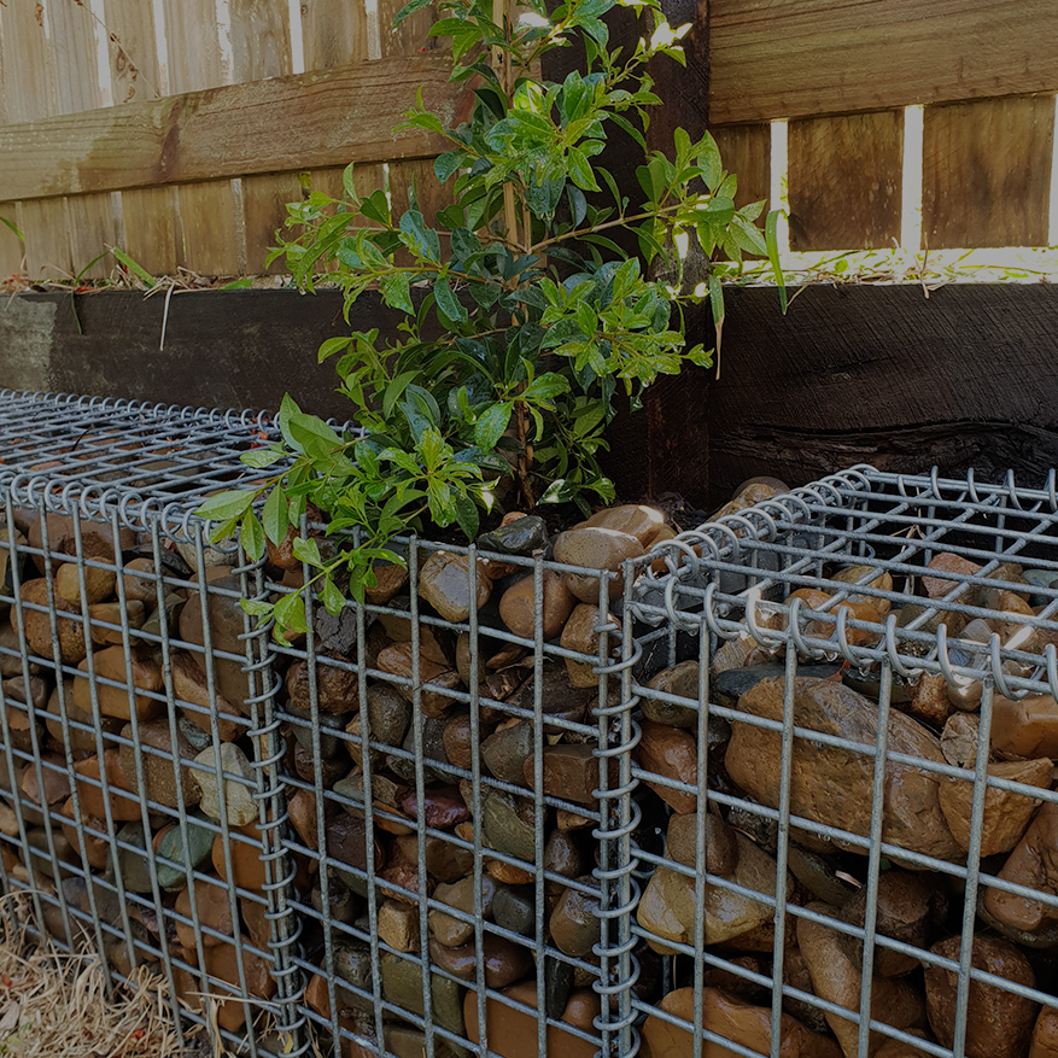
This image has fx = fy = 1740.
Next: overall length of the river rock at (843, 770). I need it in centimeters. 18
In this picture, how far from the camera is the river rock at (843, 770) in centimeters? 119
